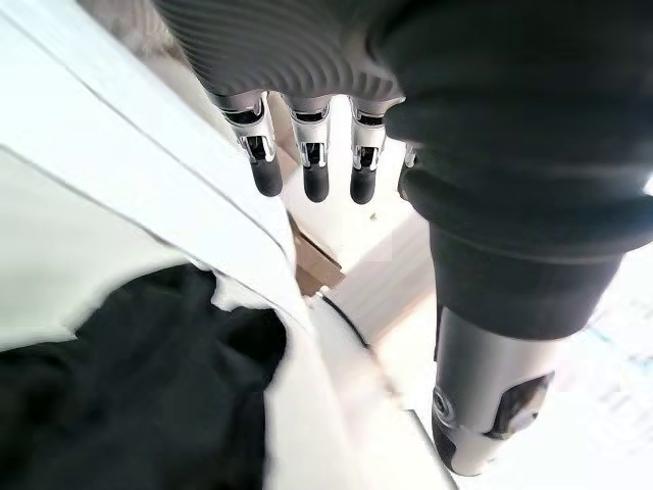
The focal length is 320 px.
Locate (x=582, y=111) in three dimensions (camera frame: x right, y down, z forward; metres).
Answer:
(0.033, -0.021, 0.044)

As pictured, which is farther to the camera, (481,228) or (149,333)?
(149,333)

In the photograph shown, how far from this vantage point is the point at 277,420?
33.7cm

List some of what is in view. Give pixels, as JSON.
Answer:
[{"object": "black garment", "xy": [132, 388]}]

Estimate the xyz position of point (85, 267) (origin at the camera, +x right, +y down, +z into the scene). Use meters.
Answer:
(-0.220, 0.003, 0.273)

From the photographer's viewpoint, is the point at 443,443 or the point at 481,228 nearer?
the point at 481,228

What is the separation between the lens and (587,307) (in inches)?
2.43

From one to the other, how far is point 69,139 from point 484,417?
0.538 metres

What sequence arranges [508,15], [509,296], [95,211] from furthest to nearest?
[95,211], [509,296], [508,15]

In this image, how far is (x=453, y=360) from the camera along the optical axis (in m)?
0.085

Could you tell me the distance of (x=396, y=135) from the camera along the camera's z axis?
0.225ft

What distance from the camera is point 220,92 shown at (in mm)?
90

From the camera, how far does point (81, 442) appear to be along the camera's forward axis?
161 millimetres

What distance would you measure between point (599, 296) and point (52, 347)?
26.8 cm

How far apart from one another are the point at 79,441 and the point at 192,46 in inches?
7.63

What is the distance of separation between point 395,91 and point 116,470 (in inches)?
7.78

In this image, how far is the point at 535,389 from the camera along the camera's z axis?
3.19 inches

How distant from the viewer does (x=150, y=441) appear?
15.8 centimetres
